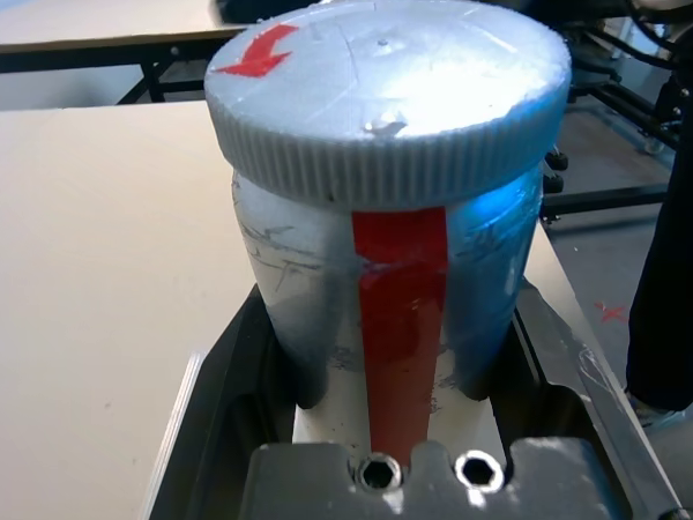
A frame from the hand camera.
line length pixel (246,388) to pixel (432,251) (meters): 0.046
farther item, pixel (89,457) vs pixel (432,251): pixel (89,457)
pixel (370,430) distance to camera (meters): 0.110
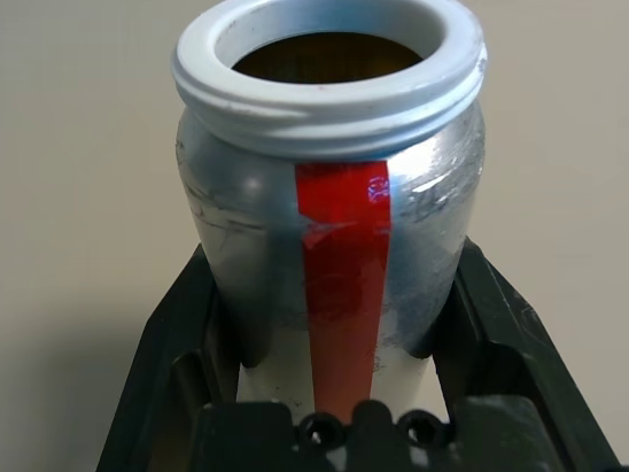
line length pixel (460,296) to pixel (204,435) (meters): 0.053
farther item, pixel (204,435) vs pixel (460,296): pixel (460,296)
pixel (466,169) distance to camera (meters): 0.070
